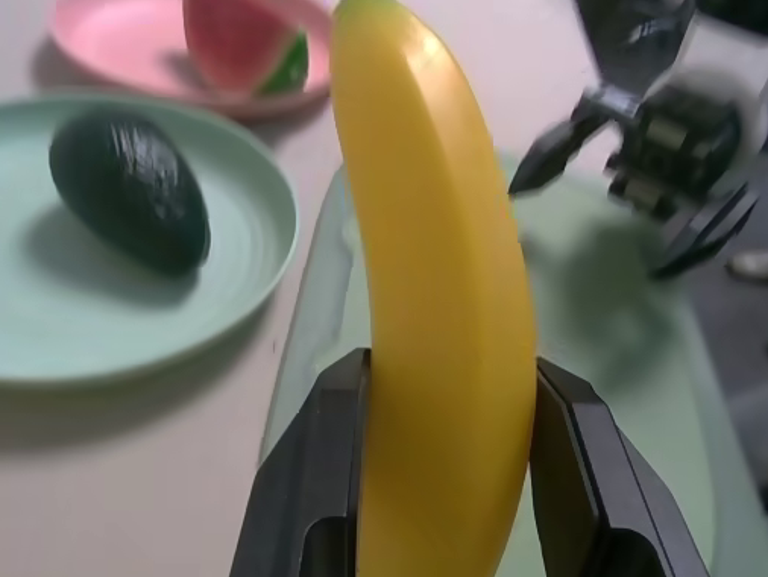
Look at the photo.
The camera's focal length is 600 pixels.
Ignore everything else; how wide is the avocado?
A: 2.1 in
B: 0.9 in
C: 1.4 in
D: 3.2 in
A: 2.1 in

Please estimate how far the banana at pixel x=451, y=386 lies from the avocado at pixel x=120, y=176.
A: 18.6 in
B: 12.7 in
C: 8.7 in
C: 8.7 in

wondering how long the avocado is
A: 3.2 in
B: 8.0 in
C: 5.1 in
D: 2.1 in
A: 3.2 in

